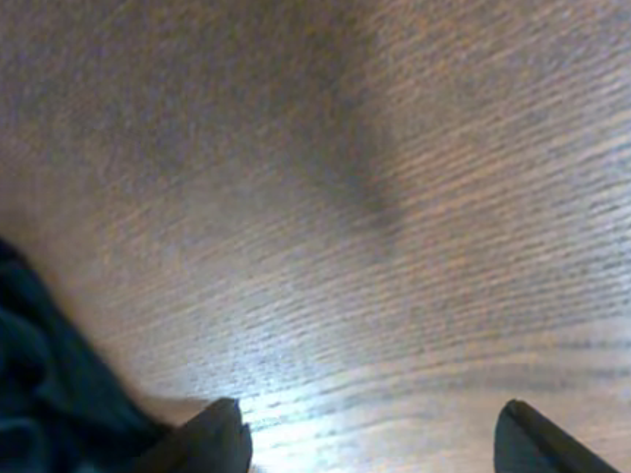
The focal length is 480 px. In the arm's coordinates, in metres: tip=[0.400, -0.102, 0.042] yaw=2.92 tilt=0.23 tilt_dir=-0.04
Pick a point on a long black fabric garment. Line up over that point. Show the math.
Long black fabric garment: pixel (28, 426)
Going straight down, the gripper lands at: (410, 292)
Offset right in the image ≈ -0.168 m
Offset up in the image ≈ -0.092 m
Image right, in the arm's axes = (cos(yaw), sin(yaw)) = (cos(2.92), sin(2.92)) = (-0.976, 0.220)
Image up, in the arm's axes = (-sin(yaw), cos(yaw)) = (-0.220, -0.976)
Move = offset right × image right + offset up × image up = -0.168 × (-0.976, 0.220) + (-0.092) × (-0.220, -0.976) = (0.184, 0.053) m
Goal = tip + move = (0.400, -0.102) + (0.184, 0.053) = (0.584, -0.049) m
Distance to move = √(0.184² + 0.053²) = 0.191 m
Lined up already (within 0.02 m)? 0.191 ≥ 0.02, so no
